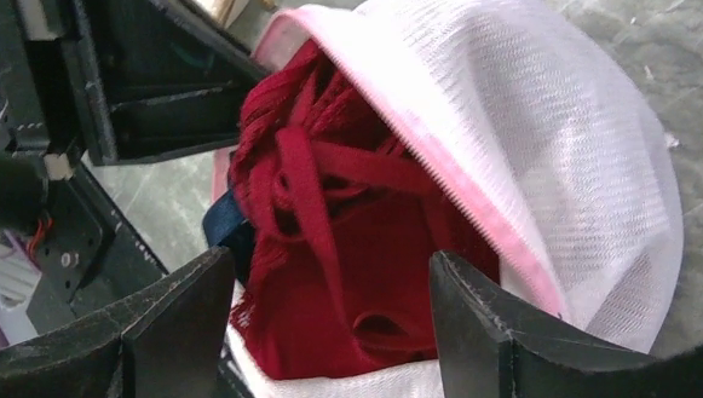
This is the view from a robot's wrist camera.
Q1. Compare the depth of the surface at [101, 283] and the surface at [563, 294]; which is closer to the camera?
A1. surface at [563, 294]

Q2. Tell me the distance between the camera and the surface at [88, 261]. In cm, please.
A2. 38.3

Q3. Find the distance between the surface at [330, 335] and the camera. In cm, please.
A3. 16.2

Q4. How far does the surface at [594, 85] sit from the surface at [21, 82] in cm?
A4. 17.3

Q5. I'd like the distance from the camera to the surface at [594, 85]. In cm, please.
A5. 15.0

